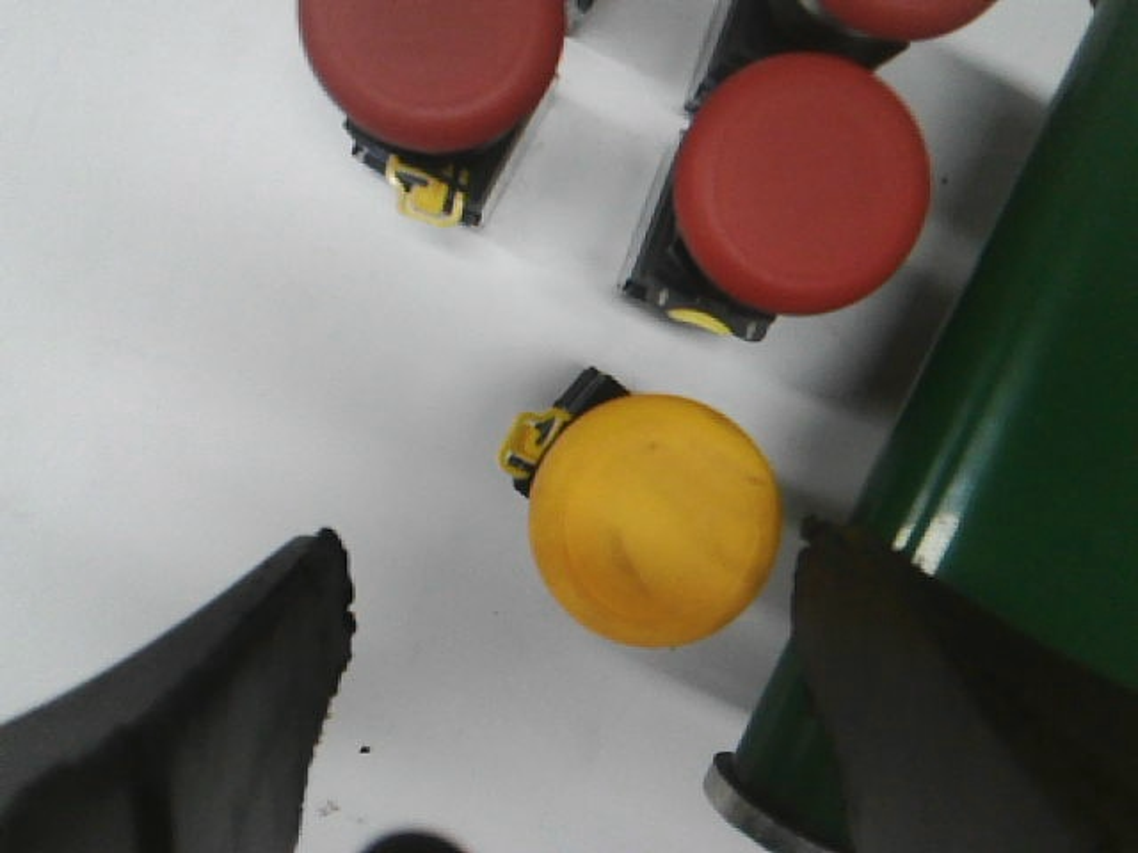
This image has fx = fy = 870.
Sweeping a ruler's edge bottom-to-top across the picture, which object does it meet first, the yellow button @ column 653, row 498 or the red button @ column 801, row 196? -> the yellow button
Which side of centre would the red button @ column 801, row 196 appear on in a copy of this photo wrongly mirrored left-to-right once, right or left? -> left
